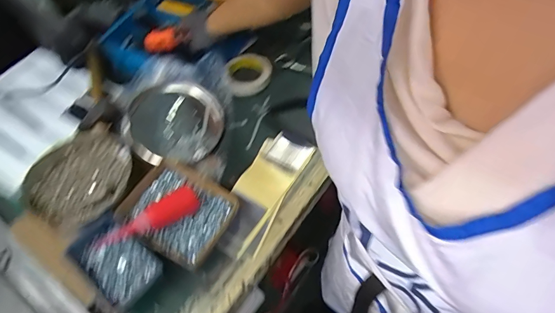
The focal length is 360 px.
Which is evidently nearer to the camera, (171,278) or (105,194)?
(171,278)

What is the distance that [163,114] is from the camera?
748mm

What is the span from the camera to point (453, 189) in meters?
0.18

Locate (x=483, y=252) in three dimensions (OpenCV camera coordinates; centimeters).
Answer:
(9.8, 4.6, 17.3)

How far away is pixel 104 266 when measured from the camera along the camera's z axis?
57.7cm

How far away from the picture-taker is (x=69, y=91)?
2.846 ft

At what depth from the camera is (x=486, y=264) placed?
0.17m

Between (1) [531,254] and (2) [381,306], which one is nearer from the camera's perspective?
(1) [531,254]

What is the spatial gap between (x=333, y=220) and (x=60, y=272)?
0.67m

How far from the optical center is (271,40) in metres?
0.90

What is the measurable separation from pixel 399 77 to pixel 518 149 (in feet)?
0.25

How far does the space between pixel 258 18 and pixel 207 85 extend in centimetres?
26.2

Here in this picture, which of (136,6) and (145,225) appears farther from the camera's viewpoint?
(136,6)

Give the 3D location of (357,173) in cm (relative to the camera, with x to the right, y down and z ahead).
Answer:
(5.5, 1.2, 24.9)

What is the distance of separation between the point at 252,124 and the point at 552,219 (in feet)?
2.11

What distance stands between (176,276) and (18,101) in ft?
1.87

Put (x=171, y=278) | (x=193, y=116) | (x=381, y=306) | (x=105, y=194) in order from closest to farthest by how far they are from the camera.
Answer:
(x=381, y=306) < (x=171, y=278) < (x=105, y=194) < (x=193, y=116)

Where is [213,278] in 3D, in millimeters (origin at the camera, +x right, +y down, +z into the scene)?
(-104, 197, 586)

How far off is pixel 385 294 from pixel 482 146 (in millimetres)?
259

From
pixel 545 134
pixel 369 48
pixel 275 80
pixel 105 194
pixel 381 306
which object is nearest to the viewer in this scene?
pixel 545 134

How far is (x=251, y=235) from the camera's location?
623 mm

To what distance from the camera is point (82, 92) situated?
90.1cm

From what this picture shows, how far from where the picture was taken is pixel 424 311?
0.951ft
